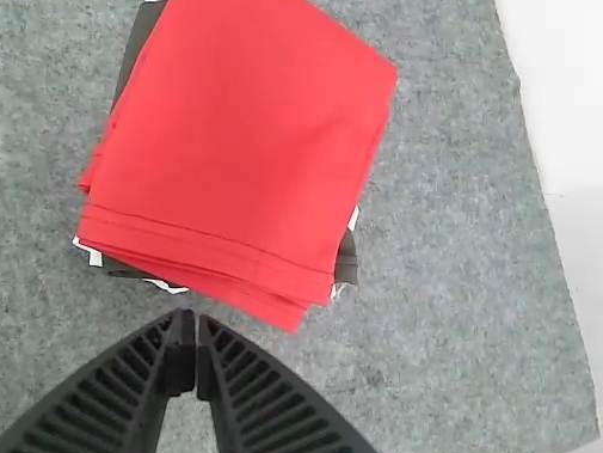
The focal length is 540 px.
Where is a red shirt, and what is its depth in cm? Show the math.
Location: (239, 132)
Edges: (118, 96), (367, 177)
Apparent size = √((367 − 118)² + (177 − 96)²) = 262 px
Physical size ≈ 15.0 cm
Depth = focal length × physical size / apparent size = 540 × 15.0 / 262 = 30.9 cm
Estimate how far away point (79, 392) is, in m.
0.099
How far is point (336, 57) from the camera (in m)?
0.310
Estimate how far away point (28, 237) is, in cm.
30.2
